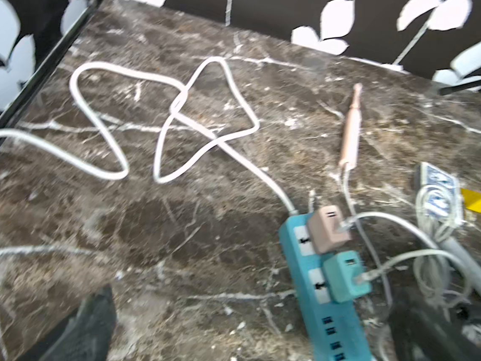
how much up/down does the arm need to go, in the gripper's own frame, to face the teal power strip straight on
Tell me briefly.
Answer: It's 21.6 cm down.
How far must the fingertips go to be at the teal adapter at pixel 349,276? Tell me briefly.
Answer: About 23.4 cm from the teal adapter at pixel 349,276.
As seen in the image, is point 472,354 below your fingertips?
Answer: Yes.
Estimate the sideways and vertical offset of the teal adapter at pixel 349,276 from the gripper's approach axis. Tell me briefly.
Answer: Shift 10.5 cm to the right and 15.8 cm down.
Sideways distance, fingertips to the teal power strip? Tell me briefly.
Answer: Close to 9.0 cm to the right.
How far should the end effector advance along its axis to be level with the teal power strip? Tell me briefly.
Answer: 11.8 cm ahead.
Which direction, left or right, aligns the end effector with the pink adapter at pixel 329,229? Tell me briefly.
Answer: right
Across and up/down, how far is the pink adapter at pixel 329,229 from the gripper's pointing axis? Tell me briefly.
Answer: It's 9.3 cm to the right and 13.6 cm down.
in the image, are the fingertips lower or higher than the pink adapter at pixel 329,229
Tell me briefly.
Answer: In the image, the fingertips appear lower than the pink adapter at pixel 329,229.
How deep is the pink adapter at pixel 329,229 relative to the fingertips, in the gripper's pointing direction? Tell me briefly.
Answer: Estimated 17.8 cm.
